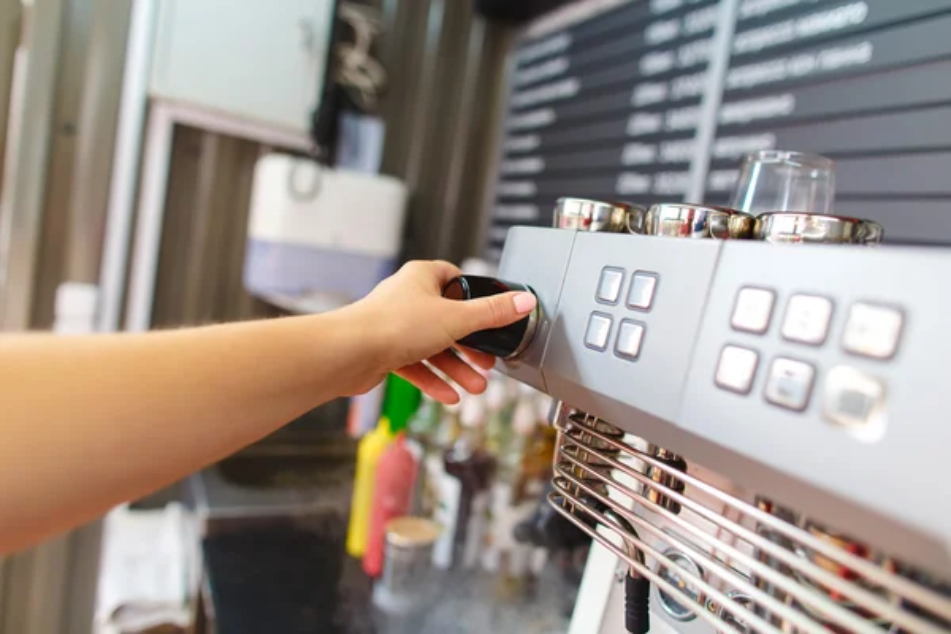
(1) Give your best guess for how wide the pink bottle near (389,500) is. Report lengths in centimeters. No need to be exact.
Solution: 6 centimeters
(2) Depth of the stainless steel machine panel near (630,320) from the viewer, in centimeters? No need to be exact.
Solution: 59 centimeters
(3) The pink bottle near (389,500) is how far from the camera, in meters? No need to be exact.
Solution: 1.25 meters
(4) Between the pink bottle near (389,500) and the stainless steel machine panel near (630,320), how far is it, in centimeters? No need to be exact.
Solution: 76 centimeters
